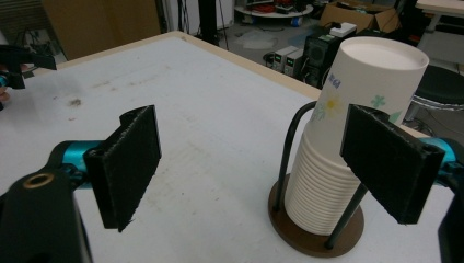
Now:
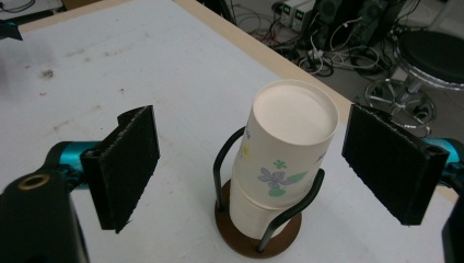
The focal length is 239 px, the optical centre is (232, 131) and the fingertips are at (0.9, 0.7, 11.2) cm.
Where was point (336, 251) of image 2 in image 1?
[409, 244]
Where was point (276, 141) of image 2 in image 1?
[378, 72]
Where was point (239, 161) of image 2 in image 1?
[316, 125]
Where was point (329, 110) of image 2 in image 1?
[412, 57]
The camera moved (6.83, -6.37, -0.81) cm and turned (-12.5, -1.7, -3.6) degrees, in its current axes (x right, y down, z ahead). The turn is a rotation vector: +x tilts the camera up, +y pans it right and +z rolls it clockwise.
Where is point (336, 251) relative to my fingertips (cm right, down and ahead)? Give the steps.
Match in image 1: (409, 244)
Lens distortion: small
Corrected for the turn = (409, 244) rotated by (12.5, 1.7, 3.6) degrees = (400, 197)
Disparity in x = 400 - 336 = 64 px
Pixels from centre = 400 - 232 = 168 px
Depth = (focal length · move right - pixels from centre · move ahead) / disparity = (239 · 6.83 - 168 · (-0.81)) / 64 = (1632.37 - (-136.08)) / 64 = 1768.45 / 64 = 27.6 cm
Right of the camera ≈ 12.3 cm
Down from the camera ≈ 14.0 cm
From the fingertips = (right, down, depth) - fingertips = (12.3, 14.0, 27.6) - (0.9, 0.7, 11.2) = (11.4, 13.3, 16.4) cm
If I closed now, would that point be between the fingertips? no
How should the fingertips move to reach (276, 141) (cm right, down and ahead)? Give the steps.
Match in image 1: (378, 72)
Lens distortion: small
Corrected for the turn = (378, 72) rotated by (12.5, 1.7, 3.6) degrees = (406, 22)
Disparity in x = 406 - 276 = 130 px
Pixels from centre = 406 - 232 = 174 px
Depth = (focal length · move right - pixels from centre · move ahead) / disparity = (239 · 6.83 - 174 · (-0.81)) / 130 = (1632.37 - (-140.94)) / 130 = 1773.31 / 130 = 13.6 cm
Right of the camera = (x - centre x) · depth / focal length = (276 - 232) · 13.6 / 239 = 2.5 cm
Down from the camera = (y - centre y) · depth / focal length = (141 - 131) · 13.6 / 239 = 0.6 cm
From the fingertips = (right, down, depth) - fingertips = (2.5, 0.6, 13.6) - (0.9, 0.7, 11.2) = (1.6, -0.1, 2.4) cm
If I closed now, would that point be between the fingertips? no
